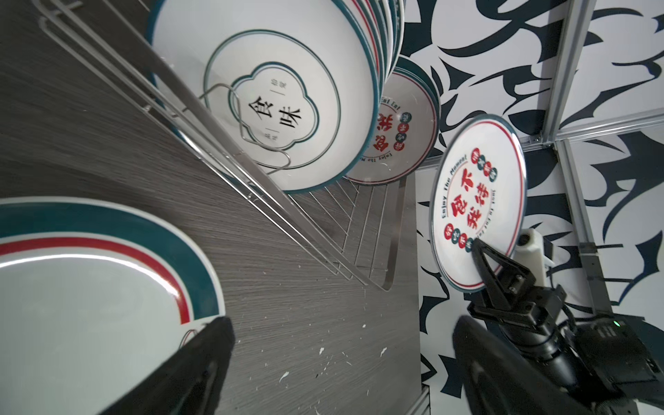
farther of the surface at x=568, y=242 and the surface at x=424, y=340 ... surface at x=424, y=340
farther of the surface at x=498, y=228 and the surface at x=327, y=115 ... surface at x=498, y=228
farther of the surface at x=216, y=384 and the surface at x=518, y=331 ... surface at x=518, y=331
